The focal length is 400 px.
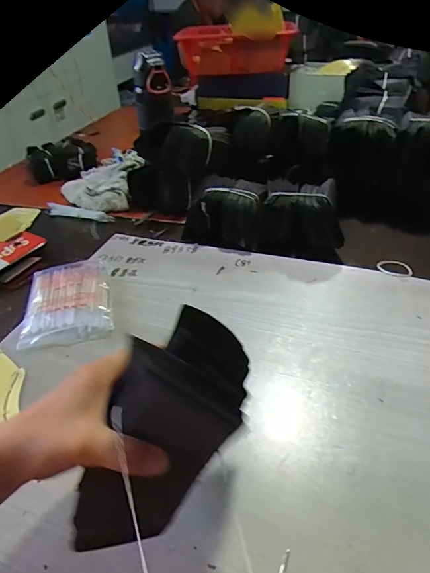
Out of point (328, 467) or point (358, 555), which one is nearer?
point (358, 555)

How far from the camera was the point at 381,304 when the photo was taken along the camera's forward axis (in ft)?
1.790

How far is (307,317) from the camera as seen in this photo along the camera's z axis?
1.778 feet

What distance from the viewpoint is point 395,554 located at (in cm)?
31.4

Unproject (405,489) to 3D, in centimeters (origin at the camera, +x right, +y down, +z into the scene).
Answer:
(16.8, 17.9, 35.2)

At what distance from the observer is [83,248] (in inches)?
26.57

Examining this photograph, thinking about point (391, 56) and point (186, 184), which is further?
point (391, 56)

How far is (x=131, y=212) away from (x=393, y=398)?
0.575m

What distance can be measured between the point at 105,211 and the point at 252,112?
0.349m

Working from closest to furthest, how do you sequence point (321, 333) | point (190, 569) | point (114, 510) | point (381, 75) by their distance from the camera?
point (114, 510), point (190, 569), point (321, 333), point (381, 75)

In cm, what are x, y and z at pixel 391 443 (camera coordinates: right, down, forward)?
(17.1, 15.2, 38.7)

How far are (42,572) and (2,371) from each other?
240 mm

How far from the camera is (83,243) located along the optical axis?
0.682 m

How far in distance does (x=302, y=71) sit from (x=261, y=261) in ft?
3.686

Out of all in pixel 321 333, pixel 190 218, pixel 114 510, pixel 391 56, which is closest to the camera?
pixel 114 510

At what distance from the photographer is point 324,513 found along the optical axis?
339 millimetres

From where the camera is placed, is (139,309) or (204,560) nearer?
(204,560)

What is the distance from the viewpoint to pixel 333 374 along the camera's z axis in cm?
45.7

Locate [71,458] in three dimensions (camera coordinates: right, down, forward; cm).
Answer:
(-9.4, 11.2, 25.9)

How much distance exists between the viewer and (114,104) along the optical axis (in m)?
2.428

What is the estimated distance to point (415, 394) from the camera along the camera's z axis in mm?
428

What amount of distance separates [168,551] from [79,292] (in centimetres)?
34.9

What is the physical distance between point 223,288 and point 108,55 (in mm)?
2522
